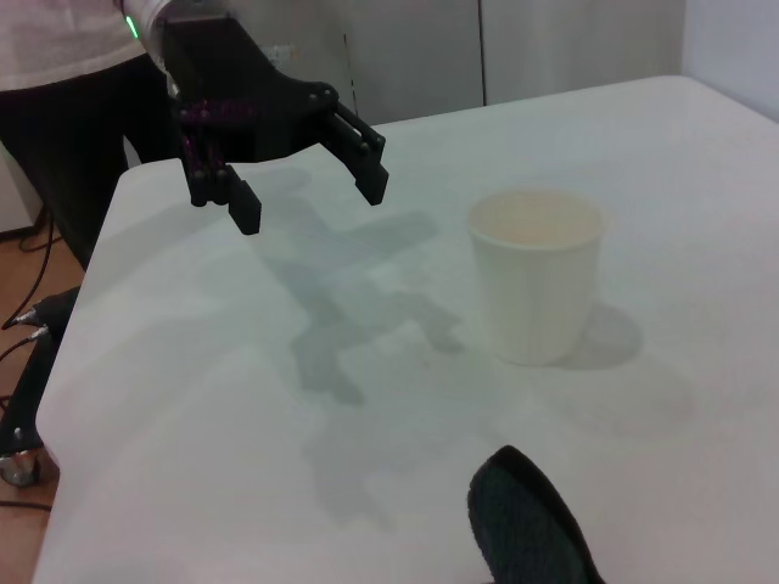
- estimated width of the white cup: 63 millimetres
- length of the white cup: 101 millimetres
